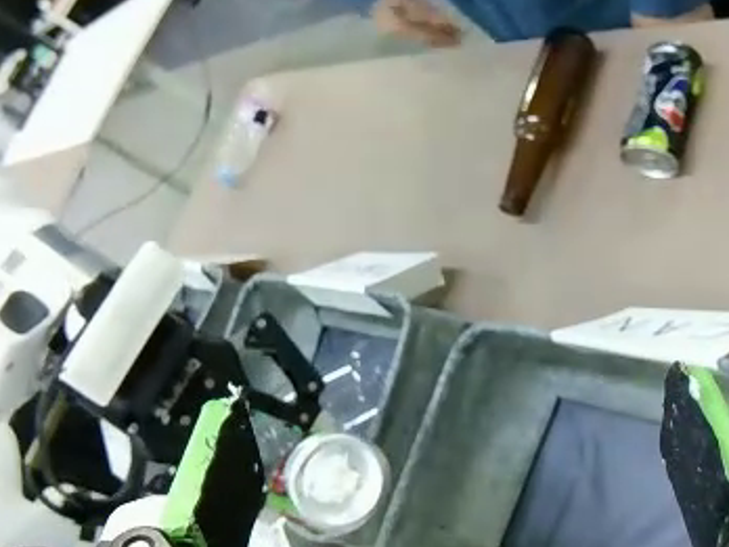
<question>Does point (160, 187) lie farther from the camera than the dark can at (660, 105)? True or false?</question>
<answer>true</answer>
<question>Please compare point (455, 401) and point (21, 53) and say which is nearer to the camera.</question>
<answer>point (455, 401)</answer>
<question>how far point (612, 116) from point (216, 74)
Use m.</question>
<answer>3.72 metres</answer>
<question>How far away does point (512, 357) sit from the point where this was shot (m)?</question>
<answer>0.59 metres</answer>
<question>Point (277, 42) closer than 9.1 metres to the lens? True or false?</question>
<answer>true</answer>
